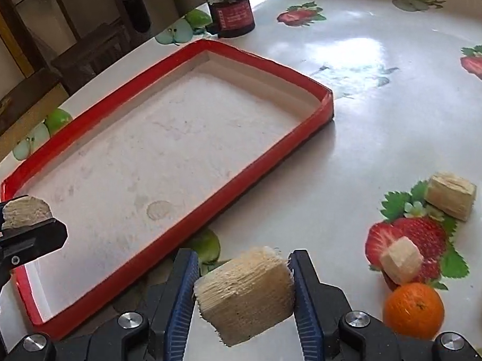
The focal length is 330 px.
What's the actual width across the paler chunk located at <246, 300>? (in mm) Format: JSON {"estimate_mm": 31}
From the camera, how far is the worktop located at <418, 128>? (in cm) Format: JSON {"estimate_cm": 25.1}
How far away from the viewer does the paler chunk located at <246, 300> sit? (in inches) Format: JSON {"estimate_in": 3.7}
